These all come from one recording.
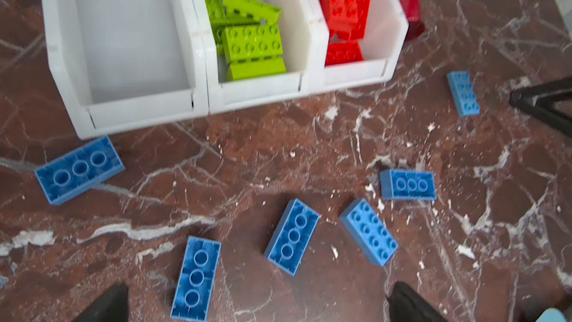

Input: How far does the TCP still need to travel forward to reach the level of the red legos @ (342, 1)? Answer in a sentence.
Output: Looking down the gripper's axis, the fingertips are behind the red legos @ (342, 1) by 276mm.
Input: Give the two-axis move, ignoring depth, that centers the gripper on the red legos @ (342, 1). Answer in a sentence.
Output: The end effector points straight at the red legos @ (342, 1) after shifting 95mm to the right and 71mm up.
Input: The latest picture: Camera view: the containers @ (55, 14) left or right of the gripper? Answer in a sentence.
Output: Relative to the gripper, the containers @ (55, 14) are on the left.
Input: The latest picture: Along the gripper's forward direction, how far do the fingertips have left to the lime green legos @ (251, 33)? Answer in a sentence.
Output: For the fingertips to be even with the lime green legos @ (251, 33), the arm must advance 264mm.
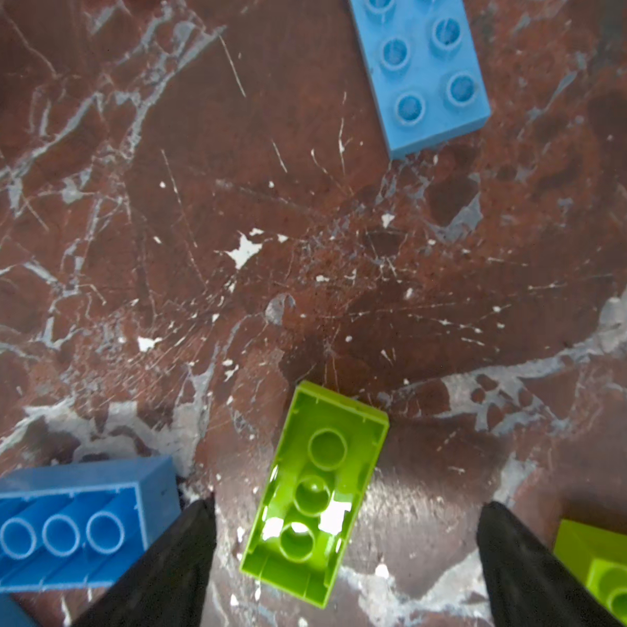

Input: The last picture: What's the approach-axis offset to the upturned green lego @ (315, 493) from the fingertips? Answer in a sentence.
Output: In the gripper's forward direction, the gap from the tips to the upturned green lego @ (315, 493) measures 21mm.
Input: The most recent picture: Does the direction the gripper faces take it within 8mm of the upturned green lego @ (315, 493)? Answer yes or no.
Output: No.
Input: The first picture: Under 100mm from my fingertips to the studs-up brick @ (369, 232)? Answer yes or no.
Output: No.
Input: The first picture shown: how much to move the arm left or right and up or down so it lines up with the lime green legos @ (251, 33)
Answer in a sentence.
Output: In its own frame, the gripper should go toward the lime green legos @ (251, 33) by 4mm to the left and 42mm up.
